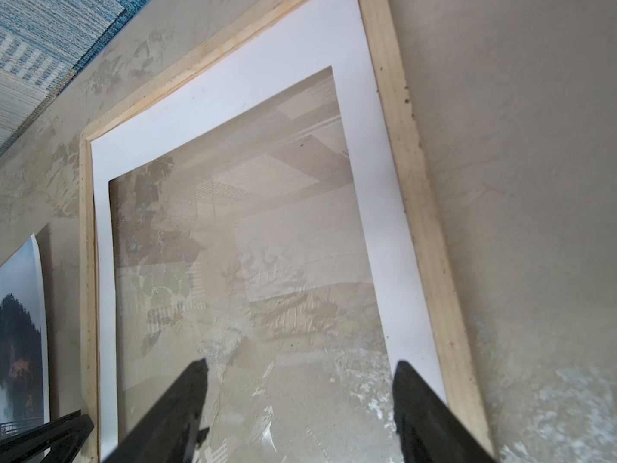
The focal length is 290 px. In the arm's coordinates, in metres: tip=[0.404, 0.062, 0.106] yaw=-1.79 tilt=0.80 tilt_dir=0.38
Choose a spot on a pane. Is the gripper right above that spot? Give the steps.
Pane: at (245, 279)
Going straight down, the gripper lands at: (372, 331)
Gap right in the picture ≈ -0.095 m
Gap up in the picture ≈ 0.027 m
Picture right, in the arm's axes = (cos(yaw), sin(yaw)) = (cos(-1.79), sin(-1.79)) = (-0.217, -0.976)
Picture up, in the arm's axes = (-sin(yaw), cos(yaw)) = (0.976, -0.217)
Move = gap right × picture right + gap up × picture up = -0.095 × (-0.217, -0.976) + 0.027 × (0.976, -0.217) = (0.047, 0.087) m
Target = tip + move = (0.404, 0.062) + (0.047, 0.087) = (0.451, 0.149) m
Distance to move = √(0.047² + 0.087²) = 0.099 m
Lined up (within 0.02 m)? 0.099 ≥ 0.02, so no
